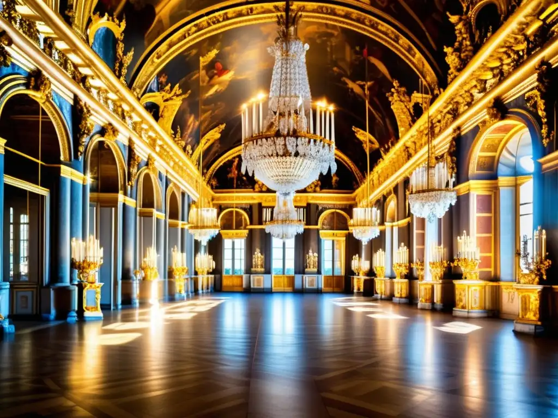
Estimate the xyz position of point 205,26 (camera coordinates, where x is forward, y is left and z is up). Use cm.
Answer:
(1689, 230, 567)

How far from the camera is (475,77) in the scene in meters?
13.1

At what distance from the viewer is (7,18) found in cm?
903

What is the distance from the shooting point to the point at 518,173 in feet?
45.3

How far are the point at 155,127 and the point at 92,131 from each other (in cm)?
516

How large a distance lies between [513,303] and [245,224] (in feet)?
68.2

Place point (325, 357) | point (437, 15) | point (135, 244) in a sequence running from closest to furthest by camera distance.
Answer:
point (325, 357), point (437, 15), point (135, 244)

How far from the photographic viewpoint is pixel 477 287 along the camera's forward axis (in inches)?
536

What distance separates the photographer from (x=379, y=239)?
2708cm

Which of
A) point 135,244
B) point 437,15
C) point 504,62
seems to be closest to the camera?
point 504,62

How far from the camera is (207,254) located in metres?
28.9

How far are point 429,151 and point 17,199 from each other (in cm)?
1014

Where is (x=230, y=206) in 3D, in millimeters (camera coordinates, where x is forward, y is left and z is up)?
(32531, 2887, 179)

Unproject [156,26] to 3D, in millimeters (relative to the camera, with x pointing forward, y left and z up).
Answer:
(15891, 3577, 5346)

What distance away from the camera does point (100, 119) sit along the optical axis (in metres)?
14.1

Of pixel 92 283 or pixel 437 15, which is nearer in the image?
pixel 92 283

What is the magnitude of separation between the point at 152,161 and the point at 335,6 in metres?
8.03

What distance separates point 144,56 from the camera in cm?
1634

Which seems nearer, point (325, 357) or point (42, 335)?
point (325, 357)

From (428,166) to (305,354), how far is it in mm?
6114

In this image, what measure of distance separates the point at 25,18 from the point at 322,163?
612 centimetres

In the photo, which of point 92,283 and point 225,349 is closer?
point 225,349

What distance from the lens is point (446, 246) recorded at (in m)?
15.6
